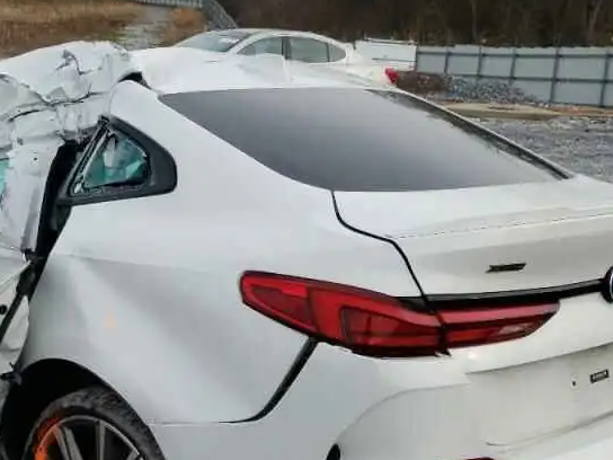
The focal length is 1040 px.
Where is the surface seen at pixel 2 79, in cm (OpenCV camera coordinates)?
(-104, -51, 353)

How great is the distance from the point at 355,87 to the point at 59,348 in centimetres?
152

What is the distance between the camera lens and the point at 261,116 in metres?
3.16

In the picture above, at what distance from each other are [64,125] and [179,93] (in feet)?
1.26

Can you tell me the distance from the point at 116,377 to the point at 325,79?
156 centimetres

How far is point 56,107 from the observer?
3.32 meters

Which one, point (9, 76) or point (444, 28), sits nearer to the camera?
point (9, 76)

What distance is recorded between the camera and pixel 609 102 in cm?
2856

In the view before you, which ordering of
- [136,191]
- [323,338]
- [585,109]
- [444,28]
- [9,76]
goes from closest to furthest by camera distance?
[323,338]
[136,191]
[9,76]
[585,109]
[444,28]

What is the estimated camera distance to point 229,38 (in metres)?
17.8

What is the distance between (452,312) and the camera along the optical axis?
92.0 inches

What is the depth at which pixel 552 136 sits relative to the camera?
18.7 meters

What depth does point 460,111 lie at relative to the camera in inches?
972

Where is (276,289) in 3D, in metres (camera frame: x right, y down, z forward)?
(-0.07, 0.14, 2.40)

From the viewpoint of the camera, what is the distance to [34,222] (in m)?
3.07

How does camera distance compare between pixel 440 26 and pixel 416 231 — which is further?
pixel 440 26

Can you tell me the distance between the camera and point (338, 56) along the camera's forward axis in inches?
739

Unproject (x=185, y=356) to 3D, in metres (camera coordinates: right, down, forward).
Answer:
(-0.30, 0.31, 2.55)

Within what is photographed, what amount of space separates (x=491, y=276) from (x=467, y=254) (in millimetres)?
82

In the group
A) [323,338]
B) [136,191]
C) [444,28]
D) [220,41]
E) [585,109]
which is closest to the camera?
[323,338]

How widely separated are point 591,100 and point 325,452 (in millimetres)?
28023

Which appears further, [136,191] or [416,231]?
[136,191]

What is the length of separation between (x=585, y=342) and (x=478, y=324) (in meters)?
0.35
